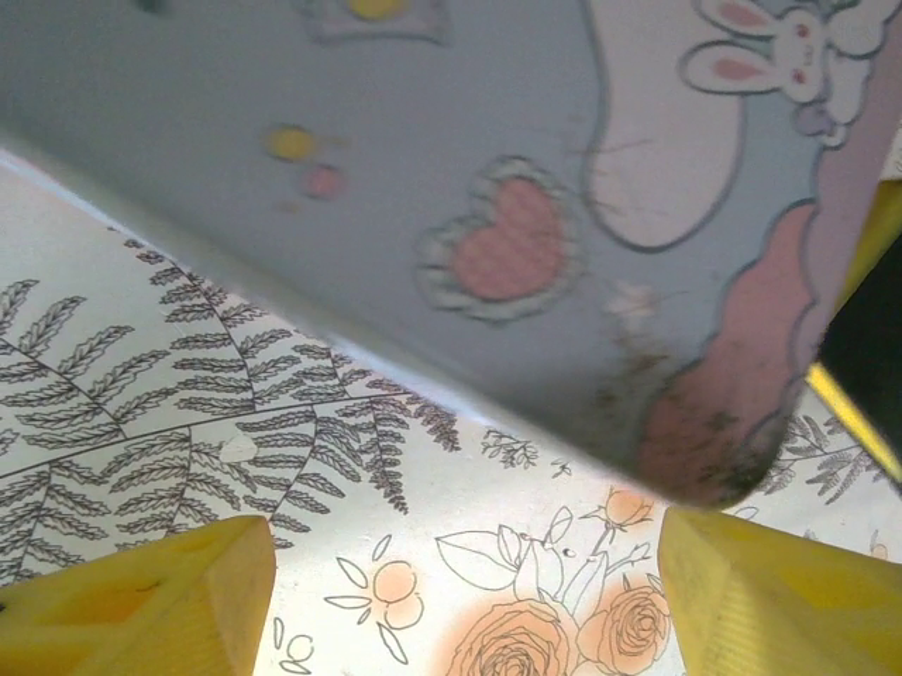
(1) To get my fingers lined up with the tin at pixel x=423, y=183, which way and how far do I move sideways?
Solution: It's 0.6 cm left.
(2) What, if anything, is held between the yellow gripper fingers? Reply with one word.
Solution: Nothing
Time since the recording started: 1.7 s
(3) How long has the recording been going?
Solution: 1.7 s
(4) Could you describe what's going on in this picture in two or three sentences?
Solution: A grey-blue object with rounded corners and cartoon decorations, including a white bunny and a pink heart, fills much of the upper view. Beneath it is a pale surface printed with dark fern leaves and orange roses. Two yellow gripper fingers reach in from the lower corners, and something black and yellow shows at the right edge.
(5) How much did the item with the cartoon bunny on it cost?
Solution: Can't tell from the photo.
(6) What's the image-vertical offset of the tin at pixel x=423, y=183 from the gripper's line in the wrist camera?
Solution: Moving 6.0 cm up aligns it.
